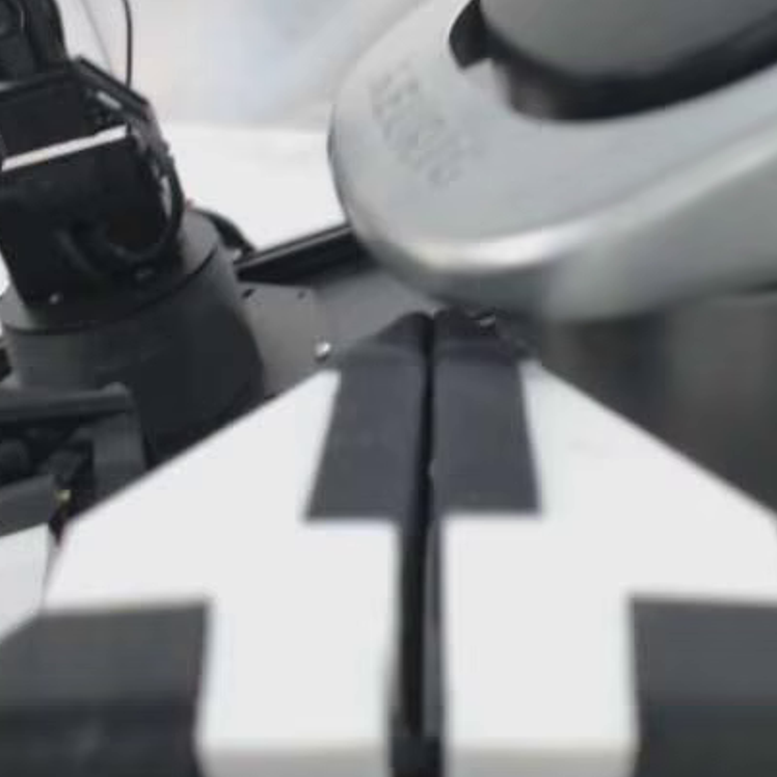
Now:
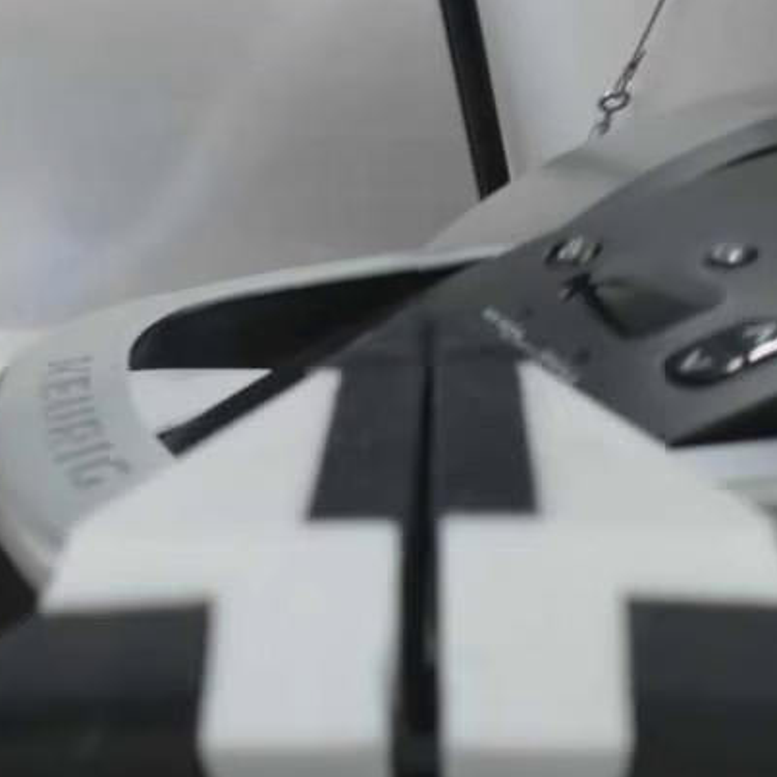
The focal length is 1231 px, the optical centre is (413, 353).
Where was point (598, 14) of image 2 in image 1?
out of view
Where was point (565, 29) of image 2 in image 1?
out of view
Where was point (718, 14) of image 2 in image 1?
out of view
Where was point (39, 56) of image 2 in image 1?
out of view
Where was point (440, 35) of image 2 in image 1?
out of view
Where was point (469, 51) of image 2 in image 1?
out of view
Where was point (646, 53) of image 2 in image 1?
out of view
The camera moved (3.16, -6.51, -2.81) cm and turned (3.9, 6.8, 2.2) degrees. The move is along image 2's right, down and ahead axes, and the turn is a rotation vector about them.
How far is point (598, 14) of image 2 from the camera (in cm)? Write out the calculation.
Match in image 1: out of view, so can't triangulate
Estimated depth: about 66.5 cm
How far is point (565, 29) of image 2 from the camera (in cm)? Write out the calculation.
Match in image 1: out of view, so can't triangulate
Estimated depth: about 69.6 cm
